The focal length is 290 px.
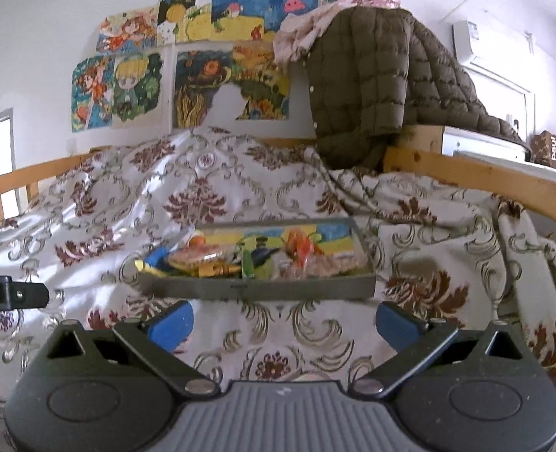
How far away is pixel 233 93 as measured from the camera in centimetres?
120.7

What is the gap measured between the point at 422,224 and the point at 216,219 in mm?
482

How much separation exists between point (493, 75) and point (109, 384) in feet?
6.84

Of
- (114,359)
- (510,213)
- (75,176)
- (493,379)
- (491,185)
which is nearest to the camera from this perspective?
(493,379)

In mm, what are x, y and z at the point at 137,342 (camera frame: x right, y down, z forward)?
(-41, 33, 70)

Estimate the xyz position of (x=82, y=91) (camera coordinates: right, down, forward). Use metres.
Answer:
(-0.986, -0.682, 1.076)

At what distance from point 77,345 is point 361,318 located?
331mm

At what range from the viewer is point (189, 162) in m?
0.83

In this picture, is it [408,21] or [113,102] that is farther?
[113,102]

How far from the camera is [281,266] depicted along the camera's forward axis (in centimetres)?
39.1

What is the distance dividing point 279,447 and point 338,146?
97.1 cm

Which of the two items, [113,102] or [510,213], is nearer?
[510,213]

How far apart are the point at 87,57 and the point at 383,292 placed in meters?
1.60

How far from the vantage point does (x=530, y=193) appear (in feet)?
1.04

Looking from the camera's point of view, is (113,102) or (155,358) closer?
(155,358)

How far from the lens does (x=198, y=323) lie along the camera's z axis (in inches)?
14.00

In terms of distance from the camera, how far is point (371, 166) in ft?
2.81

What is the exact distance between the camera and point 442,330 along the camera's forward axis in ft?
0.24

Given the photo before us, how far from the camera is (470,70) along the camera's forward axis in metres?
1.26

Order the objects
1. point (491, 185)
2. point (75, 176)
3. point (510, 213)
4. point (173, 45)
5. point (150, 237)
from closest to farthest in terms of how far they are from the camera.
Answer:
point (510, 213) → point (491, 185) → point (150, 237) → point (75, 176) → point (173, 45)

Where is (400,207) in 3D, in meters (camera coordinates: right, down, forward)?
(0.252, -0.040, 0.552)

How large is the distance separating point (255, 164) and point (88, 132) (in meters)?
0.97

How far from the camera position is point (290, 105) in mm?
1255
